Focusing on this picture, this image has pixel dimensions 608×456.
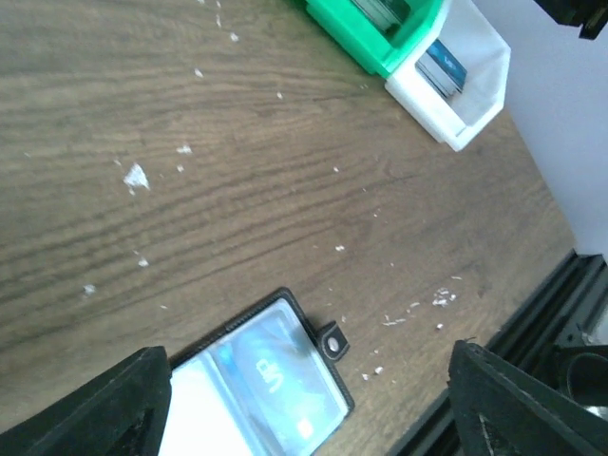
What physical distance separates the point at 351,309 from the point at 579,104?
560 millimetres

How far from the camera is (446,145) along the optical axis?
47.3cm

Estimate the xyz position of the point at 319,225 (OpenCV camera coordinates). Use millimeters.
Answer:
(10, -5, 318)

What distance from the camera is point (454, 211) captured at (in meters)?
0.43

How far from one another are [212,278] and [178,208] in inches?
2.12

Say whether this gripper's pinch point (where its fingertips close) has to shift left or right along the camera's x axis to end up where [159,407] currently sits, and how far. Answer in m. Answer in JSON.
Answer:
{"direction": "left", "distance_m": 0.036}

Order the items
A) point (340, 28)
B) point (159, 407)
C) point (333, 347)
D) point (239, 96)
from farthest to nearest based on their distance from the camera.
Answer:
point (340, 28), point (239, 96), point (333, 347), point (159, 407)

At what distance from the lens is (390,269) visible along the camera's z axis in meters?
0.35

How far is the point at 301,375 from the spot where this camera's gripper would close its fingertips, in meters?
0.17

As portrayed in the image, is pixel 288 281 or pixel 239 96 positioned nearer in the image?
pixel 288 281

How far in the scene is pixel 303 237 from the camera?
0.30 m

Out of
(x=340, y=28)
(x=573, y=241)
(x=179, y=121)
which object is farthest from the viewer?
(x=573, y=241)

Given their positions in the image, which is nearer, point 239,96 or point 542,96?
point 239,96

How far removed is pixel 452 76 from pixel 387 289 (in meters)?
0.33

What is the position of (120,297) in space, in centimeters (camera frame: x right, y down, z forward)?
(-11.1, 3.9, 21.8)

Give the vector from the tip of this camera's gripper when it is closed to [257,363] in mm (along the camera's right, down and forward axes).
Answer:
(-33, 51, 145)

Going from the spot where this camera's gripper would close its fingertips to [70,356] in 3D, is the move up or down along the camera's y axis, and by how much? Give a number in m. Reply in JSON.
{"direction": "down", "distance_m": 0.032}

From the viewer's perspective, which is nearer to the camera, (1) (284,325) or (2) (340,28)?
(1) (284,325)

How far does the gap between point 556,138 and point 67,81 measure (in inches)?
27.54

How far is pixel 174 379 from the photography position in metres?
0.21

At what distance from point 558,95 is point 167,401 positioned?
2.407ft

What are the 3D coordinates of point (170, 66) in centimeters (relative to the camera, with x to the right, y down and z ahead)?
(-10.8, -12.9, 28.9)

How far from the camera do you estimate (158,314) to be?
8.90 inches

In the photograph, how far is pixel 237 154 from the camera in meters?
0.30

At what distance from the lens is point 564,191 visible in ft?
2.10

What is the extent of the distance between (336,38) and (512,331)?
38.3cm

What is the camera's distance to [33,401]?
0.598 ft
